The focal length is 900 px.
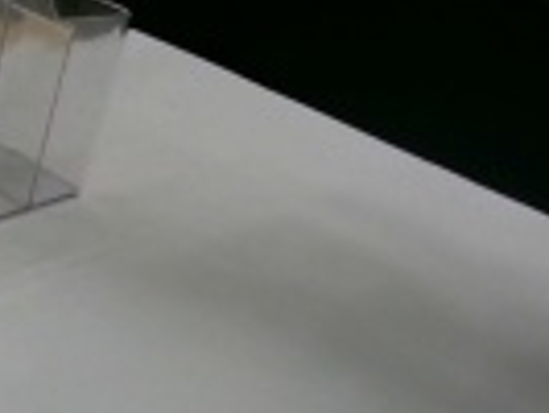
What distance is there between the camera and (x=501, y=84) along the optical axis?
827 mm

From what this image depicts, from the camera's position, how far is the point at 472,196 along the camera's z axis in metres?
0.614

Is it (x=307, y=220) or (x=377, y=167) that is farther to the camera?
(x=377, y=167)

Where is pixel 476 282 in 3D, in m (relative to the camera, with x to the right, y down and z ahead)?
(0.098, 0.040, 0.481)

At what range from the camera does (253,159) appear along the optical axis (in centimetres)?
54.2

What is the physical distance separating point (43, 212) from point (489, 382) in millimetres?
201

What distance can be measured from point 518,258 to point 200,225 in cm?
19.6

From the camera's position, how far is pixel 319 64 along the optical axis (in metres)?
0.903

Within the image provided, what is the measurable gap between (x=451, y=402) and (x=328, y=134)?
0.999 ft

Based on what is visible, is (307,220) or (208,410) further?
(307,220)

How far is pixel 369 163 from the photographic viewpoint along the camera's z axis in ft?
1.997

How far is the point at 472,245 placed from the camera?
20.79 inches

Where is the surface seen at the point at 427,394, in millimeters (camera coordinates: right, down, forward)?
(57, 73, 361)

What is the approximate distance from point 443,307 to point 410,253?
56 millimetres

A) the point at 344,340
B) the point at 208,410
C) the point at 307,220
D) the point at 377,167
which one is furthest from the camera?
the point at 377,167

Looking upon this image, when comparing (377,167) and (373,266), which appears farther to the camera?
(377,167)

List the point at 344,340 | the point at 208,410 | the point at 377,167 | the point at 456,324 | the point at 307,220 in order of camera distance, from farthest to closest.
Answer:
the point at 377,167, the point at 307,220, the point at 456,324, the point at 344,340, the point at 208,410

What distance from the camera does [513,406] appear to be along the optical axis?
377 mm

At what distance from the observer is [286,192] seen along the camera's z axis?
0.509 meters

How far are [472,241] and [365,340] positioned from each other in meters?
0.173

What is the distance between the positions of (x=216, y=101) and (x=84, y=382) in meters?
0.361

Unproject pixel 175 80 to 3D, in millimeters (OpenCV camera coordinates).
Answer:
(-71, -87, 639)

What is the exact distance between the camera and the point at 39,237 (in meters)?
0.366
